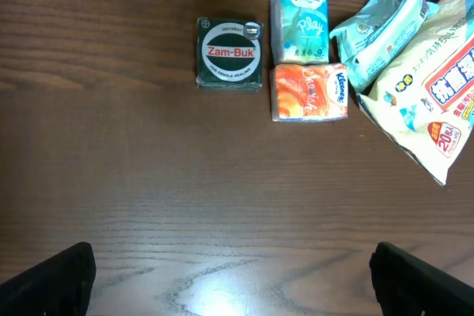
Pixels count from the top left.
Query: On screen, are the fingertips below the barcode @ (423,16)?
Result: Yes
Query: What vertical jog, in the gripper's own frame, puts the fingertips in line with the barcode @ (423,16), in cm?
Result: Up: 7.6 centimeters
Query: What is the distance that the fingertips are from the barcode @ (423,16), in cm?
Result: 31.8 centimeters
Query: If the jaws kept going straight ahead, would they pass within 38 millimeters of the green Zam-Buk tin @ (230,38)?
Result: No
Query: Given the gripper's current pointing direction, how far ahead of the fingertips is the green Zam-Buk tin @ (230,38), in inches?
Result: 8.7 inches
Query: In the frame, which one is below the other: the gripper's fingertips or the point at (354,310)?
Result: The point at (354,310)
